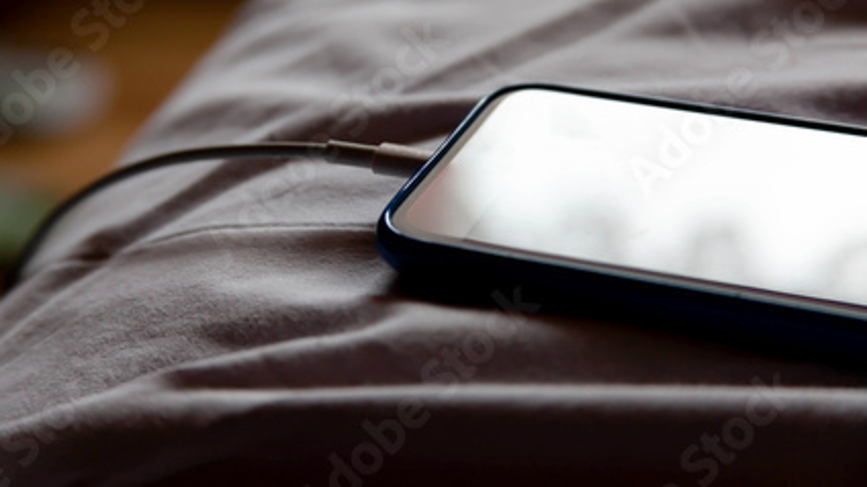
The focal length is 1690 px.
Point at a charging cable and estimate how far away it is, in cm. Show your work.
Pixel: (221, 152)
Edges: (17, 258), (430, 152)
Apparent size = √((430 − 17)² + (258 − 152)²) = 426 px
Actual size ≈ 14.0 cm
Depth = focal length × actual size / apparent size = 1690 × 14.0 / 426 = 55.5 cm
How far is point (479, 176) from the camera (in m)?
0.538
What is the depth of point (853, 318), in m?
0.483
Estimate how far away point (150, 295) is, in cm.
53.1
